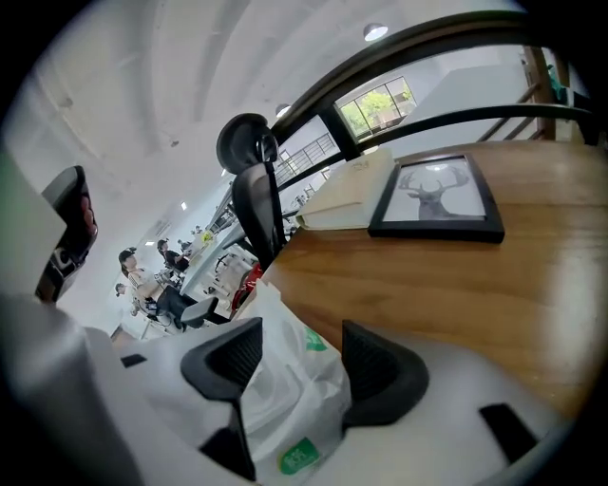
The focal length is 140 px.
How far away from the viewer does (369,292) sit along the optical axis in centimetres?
13.6

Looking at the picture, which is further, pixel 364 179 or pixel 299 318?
pixel 364 179

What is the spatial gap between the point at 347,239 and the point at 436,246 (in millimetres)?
118

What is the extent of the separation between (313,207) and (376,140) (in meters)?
0.32

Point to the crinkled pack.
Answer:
[286, 400]

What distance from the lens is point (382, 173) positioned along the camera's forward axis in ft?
0.72

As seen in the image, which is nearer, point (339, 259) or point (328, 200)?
point (339, 259)

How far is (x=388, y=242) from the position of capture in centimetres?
16.1

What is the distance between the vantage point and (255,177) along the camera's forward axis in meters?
0.33

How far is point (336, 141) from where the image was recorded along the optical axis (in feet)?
1.33

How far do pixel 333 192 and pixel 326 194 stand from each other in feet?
0.07

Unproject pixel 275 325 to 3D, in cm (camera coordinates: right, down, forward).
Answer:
(-3.2, 8.5, 14.5)

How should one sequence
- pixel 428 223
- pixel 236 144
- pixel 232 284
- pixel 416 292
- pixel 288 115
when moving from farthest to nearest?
pixel 232 284, pixel 288 115, pixel 236 144, pixel 428 223, pixel 416 292

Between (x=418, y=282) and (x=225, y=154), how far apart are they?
44.7 cm

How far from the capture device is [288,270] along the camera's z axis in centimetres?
25.2

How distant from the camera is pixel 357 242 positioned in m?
0.19

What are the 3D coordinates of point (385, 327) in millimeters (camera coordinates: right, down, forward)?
(69, 69, 104)

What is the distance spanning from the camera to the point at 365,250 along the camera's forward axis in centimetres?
17.6
